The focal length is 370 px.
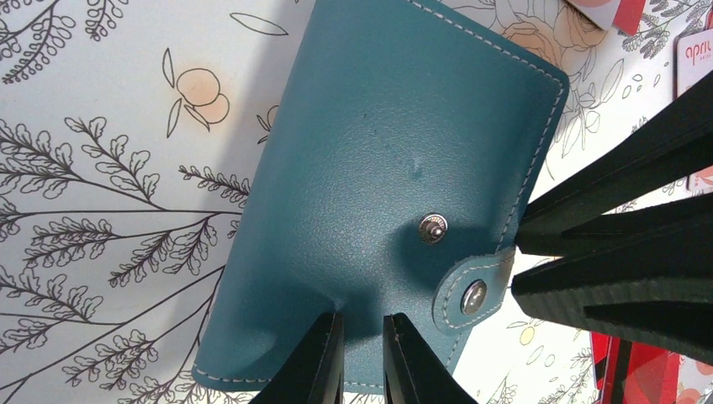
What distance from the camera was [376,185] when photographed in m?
0.09

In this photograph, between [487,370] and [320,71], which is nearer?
[320,71]

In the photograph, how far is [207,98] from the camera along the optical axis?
88mm

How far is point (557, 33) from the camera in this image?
13.1 centimetres

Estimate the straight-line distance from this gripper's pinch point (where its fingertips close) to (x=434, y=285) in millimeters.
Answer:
23

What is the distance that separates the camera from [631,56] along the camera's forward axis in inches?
5.91

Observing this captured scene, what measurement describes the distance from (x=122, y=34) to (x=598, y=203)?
12.1cm

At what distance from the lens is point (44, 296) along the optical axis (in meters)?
0.08

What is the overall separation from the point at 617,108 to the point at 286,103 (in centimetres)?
14.4

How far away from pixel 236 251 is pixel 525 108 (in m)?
0.08

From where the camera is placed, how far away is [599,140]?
0.494 ft

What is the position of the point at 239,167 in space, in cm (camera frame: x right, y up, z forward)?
(-3.1, 0.9, 9.3)

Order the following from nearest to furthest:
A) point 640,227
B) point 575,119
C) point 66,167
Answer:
point 66,167 < point 640,227 < point 575,119

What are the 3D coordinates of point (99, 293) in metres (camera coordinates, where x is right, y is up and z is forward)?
(-0.061, -0.022, 0.085)

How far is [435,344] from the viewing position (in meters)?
0.11

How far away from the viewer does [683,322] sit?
0.275 ft

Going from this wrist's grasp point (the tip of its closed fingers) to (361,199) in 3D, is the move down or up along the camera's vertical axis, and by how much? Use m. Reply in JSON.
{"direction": "up", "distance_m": 0.035}

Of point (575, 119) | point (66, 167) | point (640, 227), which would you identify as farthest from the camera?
point (575, 119)

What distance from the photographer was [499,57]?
92mm

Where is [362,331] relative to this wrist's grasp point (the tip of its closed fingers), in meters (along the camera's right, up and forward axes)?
(-0.001, 0.000, 0.002)

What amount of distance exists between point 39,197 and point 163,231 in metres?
0.03

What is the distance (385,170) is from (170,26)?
0.195ft

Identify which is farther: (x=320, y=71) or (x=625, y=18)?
(x=625, y=18)

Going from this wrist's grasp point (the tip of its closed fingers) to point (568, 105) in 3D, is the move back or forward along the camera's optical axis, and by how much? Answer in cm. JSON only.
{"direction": "forward", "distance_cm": 4.4}

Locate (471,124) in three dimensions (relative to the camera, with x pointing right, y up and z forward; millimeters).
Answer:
(29, 20, 93)

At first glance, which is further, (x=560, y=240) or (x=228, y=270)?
(x=560, y=240)
